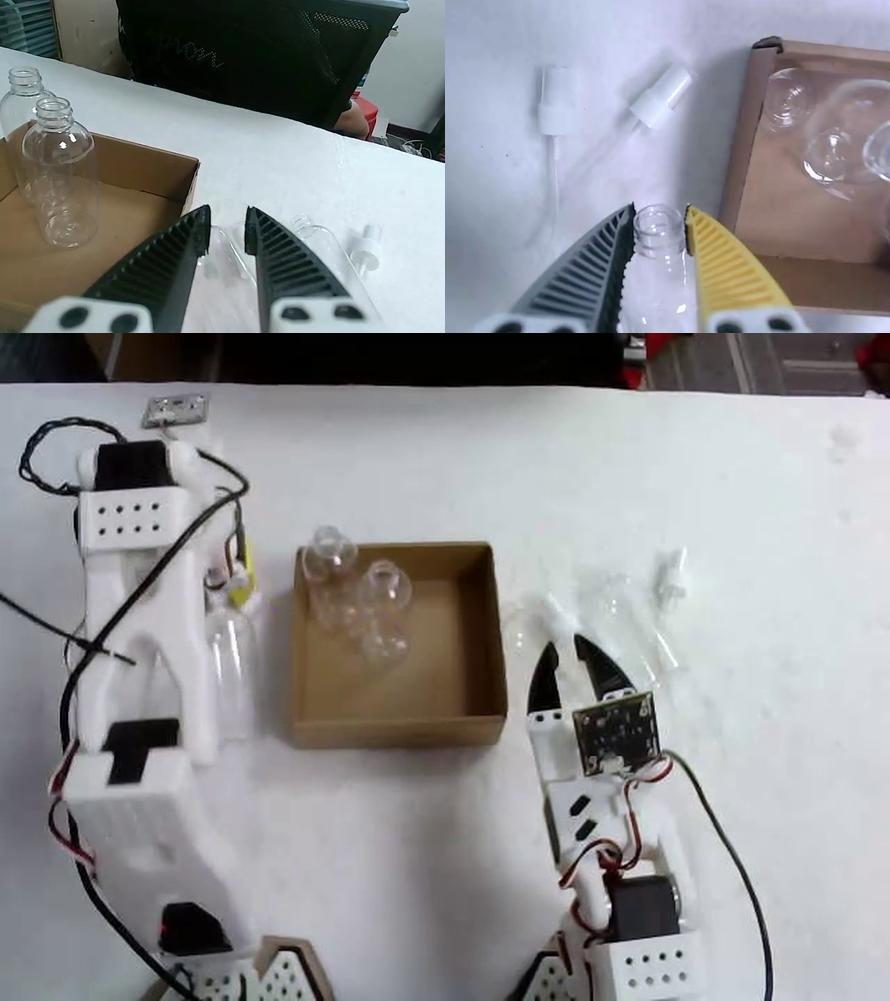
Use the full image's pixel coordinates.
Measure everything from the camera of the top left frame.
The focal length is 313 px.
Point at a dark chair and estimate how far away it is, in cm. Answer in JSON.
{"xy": [264, 55], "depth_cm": 54.1}
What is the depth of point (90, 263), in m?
0.230
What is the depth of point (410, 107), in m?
2.348
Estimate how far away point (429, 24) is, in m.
1.997
